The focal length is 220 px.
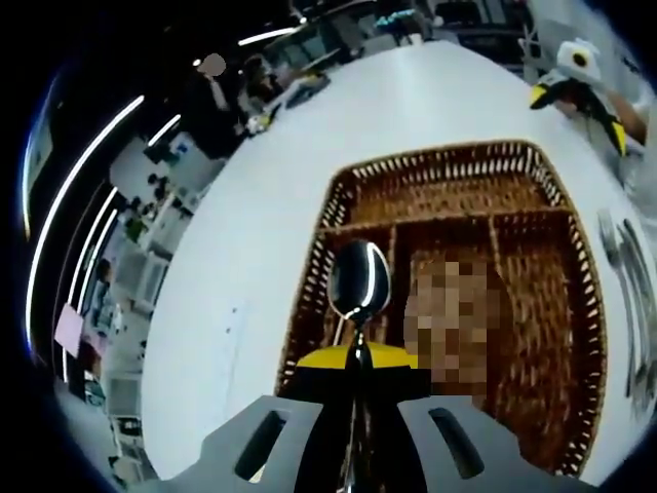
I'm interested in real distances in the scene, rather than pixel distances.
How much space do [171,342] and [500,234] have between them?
0.66 meters

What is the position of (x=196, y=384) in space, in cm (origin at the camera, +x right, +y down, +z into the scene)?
(-27.9, 23.9, 26.9)

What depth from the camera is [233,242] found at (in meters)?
0.41

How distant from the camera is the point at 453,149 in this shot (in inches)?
8.00

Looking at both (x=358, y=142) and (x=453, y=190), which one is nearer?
(x=453, y=190)

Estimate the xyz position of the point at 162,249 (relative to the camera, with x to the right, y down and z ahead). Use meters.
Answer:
(-1.918, -0.044, 1.627)

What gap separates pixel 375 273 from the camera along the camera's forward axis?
0.493ft

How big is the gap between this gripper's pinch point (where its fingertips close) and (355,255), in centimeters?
6.1

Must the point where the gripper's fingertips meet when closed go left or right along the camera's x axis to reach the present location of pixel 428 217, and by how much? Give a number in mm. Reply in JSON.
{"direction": "right", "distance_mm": 71}

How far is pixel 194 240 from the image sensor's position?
1.861 feet

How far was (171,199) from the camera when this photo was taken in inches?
75.29

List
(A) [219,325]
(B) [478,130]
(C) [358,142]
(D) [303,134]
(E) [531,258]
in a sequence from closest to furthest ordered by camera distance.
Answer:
(E) [531,258] < (B) [478,130] < (A) [219,325] < (C) [358,142] < (D) [303,134]

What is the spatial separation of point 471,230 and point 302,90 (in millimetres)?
1062

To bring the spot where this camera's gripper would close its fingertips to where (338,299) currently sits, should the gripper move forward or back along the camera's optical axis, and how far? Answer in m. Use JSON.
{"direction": "forward", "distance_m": 0.024}

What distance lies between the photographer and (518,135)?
0.734ft

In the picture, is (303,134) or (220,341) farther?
(303,134)

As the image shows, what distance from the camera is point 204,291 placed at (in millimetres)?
385

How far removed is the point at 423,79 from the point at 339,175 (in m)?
0.50

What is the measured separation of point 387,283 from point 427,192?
0.493ft

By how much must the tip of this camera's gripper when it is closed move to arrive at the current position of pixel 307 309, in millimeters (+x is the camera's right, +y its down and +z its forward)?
(-38, 4, 81)

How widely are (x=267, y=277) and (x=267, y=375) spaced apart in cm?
14.3

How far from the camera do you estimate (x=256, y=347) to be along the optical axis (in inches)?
9.93

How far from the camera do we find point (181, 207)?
6.606 feet

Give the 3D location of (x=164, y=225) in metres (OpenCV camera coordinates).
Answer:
(-2.008, -0.304, 1.722)

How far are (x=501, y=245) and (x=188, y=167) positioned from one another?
2.69 meters

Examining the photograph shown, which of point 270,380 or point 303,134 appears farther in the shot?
point 303,134

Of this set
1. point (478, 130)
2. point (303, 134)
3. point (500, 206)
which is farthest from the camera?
point (303, 134)
